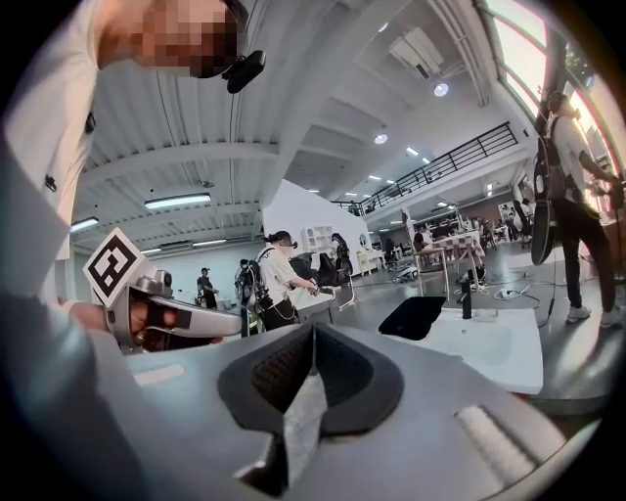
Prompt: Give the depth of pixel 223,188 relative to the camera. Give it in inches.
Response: 99.4 inches

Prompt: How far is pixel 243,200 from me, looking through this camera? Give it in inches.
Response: 125.4 inches

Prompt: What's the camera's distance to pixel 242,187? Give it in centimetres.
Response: 268.8 centimetres

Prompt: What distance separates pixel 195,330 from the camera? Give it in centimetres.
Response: 11.7 centimetres

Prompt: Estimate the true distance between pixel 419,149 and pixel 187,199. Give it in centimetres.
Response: 757.4 centimetres

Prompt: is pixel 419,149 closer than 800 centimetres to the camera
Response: Yes

